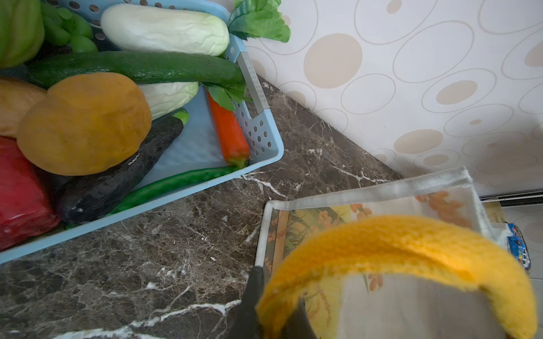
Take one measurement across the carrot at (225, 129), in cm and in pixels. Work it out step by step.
True size ≈ 3.3 cm
Edges: (217, 132), (240, 126)
Apparent size = √((240 − 217)² + (132 − 126)²) = 24 px
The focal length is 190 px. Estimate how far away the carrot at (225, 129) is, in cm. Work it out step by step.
Depth = focal length × true size ÷ apparent size = 190 × 3.3 ÷ 24 = 26.1 cm
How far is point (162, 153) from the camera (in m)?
0.241
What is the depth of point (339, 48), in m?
0.334
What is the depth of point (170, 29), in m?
0.203
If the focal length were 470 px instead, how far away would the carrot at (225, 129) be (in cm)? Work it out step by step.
Depth = focal length × true size ÷ apparent size = 470 × 3.3 ÷ 24 = 64.6 cm
